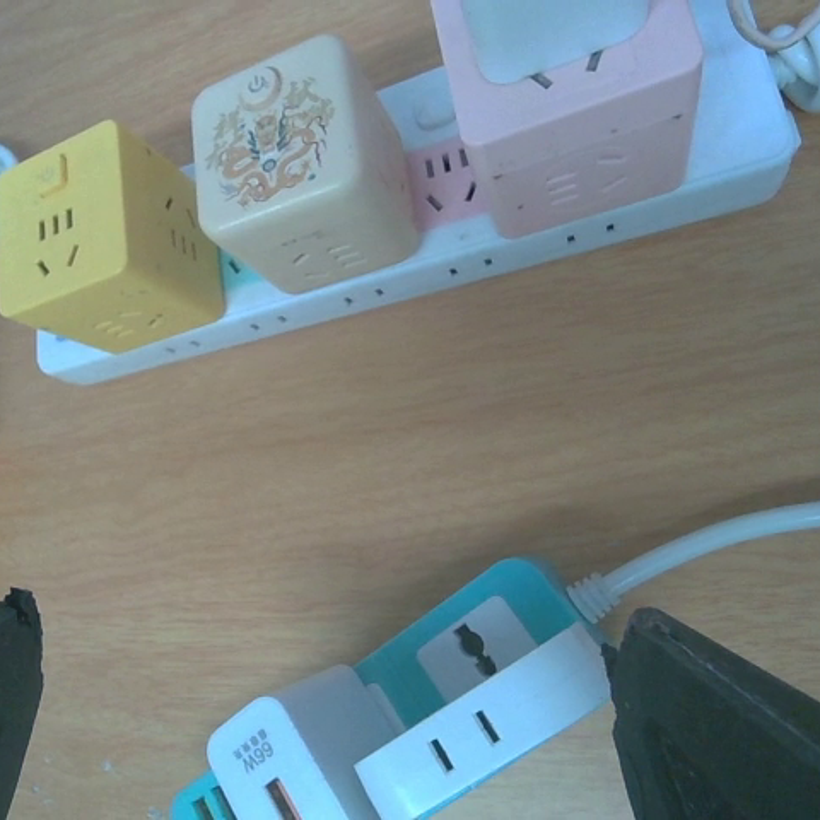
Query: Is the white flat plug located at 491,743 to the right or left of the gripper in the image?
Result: right
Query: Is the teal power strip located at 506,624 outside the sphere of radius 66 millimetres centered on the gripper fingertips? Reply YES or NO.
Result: YES.
